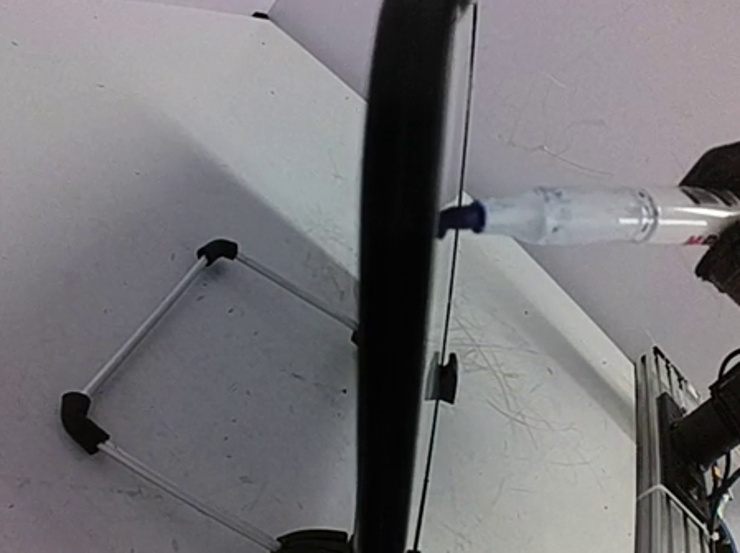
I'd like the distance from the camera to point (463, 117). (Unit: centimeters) It's roughly 71.7 cm from the lens.
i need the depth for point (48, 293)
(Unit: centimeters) Roughly 22.9 cm from the viewpoint.
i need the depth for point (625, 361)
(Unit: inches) Close to 26.3 in.
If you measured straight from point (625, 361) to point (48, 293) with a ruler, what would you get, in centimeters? Roughly 65.6 cm in a straight line.
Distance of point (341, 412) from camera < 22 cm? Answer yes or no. no
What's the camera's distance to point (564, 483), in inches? It's about 15.0 in away.
